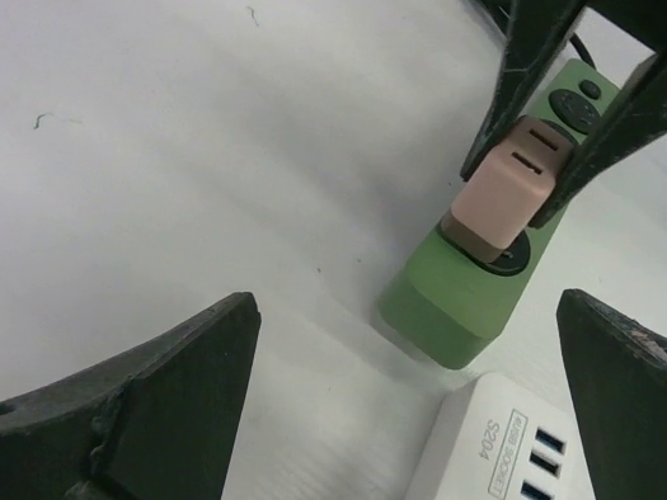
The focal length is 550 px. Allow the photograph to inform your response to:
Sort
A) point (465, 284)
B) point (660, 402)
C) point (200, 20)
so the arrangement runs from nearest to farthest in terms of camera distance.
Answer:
point (660, 402) → point (465, 284) → point (200, 20)

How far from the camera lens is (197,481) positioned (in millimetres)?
112

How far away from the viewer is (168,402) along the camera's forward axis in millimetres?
99

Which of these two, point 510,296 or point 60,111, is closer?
point 510,296

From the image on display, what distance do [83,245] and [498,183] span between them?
0.16m

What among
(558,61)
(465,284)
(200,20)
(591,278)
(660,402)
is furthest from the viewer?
(558,61)

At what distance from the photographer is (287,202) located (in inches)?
10.50

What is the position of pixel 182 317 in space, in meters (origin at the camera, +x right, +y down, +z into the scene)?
(-0.058, 0.026, 0.226)

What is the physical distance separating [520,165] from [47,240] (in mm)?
181

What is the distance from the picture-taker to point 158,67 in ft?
0.95

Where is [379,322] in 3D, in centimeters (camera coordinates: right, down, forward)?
(2.1, 3.2, 24.5)

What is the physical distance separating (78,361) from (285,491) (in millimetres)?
87

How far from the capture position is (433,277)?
0.20 metres

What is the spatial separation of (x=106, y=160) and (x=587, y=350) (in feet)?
0.71

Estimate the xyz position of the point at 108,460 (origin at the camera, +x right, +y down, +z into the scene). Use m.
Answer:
(-0.031, 0.029, 0.082)

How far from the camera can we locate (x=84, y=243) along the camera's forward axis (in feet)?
0.76

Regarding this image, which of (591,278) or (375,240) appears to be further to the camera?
(591,278)

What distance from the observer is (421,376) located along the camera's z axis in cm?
23.7

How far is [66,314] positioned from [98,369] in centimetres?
12.9

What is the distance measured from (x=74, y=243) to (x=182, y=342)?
141mm

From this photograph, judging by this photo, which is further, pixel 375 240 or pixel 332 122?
pixel 332 122

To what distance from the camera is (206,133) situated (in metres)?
0.28

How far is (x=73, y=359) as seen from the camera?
0.21m
